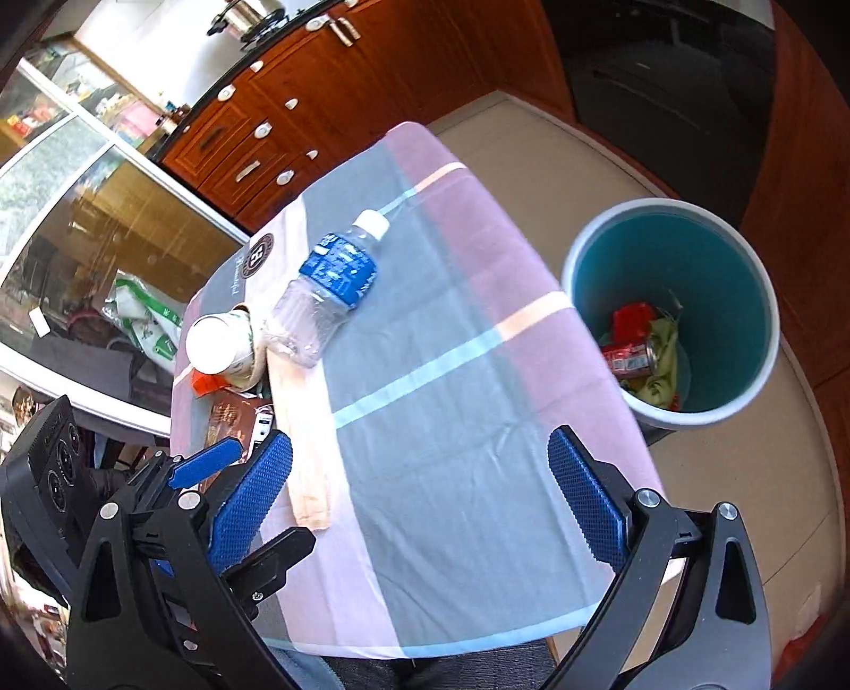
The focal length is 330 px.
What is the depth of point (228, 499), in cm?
6.7
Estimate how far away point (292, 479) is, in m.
0.23
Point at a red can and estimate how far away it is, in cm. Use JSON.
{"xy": [630, 360], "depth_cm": 37.1}
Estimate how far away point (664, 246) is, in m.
0.29
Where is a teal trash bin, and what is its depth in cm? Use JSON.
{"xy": [659, 252], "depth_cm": 30.2}
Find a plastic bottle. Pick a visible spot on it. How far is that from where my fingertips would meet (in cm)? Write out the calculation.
Where the fingertips would meet: at (422, 432), depth ≈ 12.9 cm
Plastic bottle: at (338, 272), depth ≈ 26.4 cm
Ahead = object depth - fingertip depth = 26.4 - 12.9 = 13.5 cm
Right of the fingertips ≈ -7.0 cm
Down from the fingertips ≈ -9.6 cm
Distance = √(ahead² + right² + down²) = √(13.5² + (-7.0)² + (-9.6)²) = 18.0 cm
